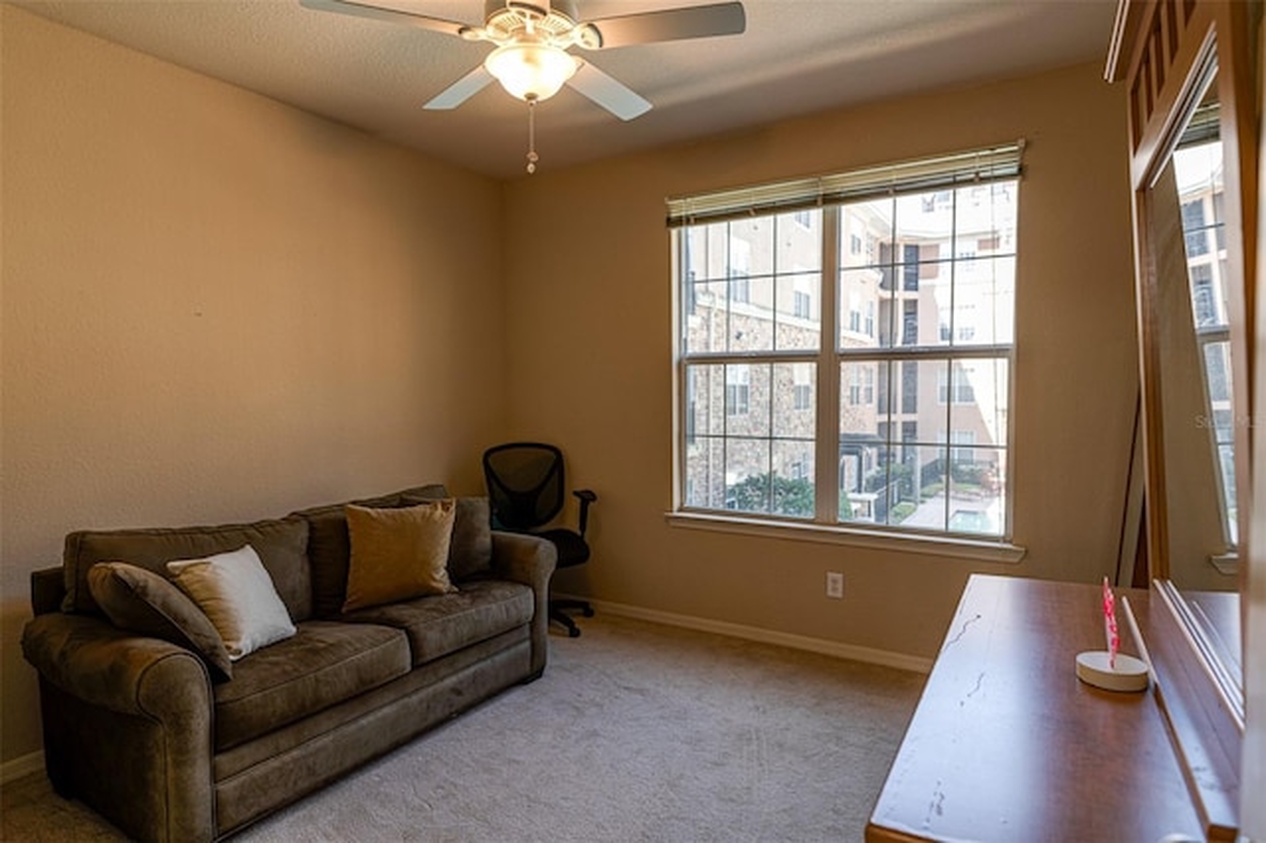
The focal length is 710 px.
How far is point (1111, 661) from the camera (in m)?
1.306
